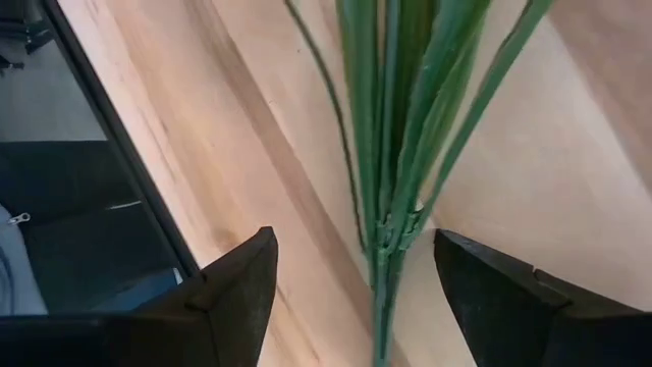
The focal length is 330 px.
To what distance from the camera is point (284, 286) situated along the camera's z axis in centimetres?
12.2

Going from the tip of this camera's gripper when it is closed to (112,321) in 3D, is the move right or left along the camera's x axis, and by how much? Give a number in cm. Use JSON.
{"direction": "left", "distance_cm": 3.4}

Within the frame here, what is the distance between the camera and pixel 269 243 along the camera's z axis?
9.3cm

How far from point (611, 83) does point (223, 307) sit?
89 mm

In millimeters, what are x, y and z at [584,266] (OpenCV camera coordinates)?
(60, 20, 78)

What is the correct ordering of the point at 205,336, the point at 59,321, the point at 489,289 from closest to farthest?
the point at 59,321
the point at 205,336
the point at 489,289

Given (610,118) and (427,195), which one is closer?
(610,118)

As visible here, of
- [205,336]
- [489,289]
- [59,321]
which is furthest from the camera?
[489,289]

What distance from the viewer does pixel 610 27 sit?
6.5cm

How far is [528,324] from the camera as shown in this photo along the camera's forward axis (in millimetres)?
65

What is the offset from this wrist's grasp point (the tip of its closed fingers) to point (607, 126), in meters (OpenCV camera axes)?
(0.046, -0.030, -0.041)

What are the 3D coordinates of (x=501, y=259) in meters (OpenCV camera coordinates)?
(0.041, 0.019, 0.080)

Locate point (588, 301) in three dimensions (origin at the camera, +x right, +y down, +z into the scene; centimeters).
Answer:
(4.8, 2.2, 6.1)

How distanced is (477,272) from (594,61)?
2.06 inches

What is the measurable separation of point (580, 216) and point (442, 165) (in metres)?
0.034

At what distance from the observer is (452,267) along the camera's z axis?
0.302 feet

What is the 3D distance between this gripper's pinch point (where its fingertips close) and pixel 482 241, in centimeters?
3.7

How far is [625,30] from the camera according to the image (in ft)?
0.212

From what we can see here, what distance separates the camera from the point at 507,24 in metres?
0.076

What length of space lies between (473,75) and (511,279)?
0.160 ft

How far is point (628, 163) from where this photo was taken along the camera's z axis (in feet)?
0.228

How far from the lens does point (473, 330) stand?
0.085 meters

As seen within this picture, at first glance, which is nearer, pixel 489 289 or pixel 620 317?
pixel 620 317
